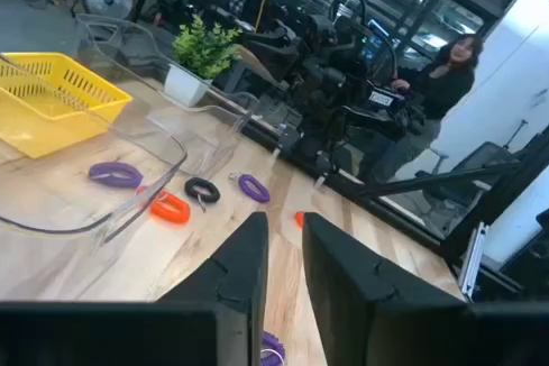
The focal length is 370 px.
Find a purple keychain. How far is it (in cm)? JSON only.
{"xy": [106, 171], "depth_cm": 41.2}
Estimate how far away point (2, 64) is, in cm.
40.1
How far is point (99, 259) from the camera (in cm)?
30.4
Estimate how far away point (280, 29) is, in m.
0.623
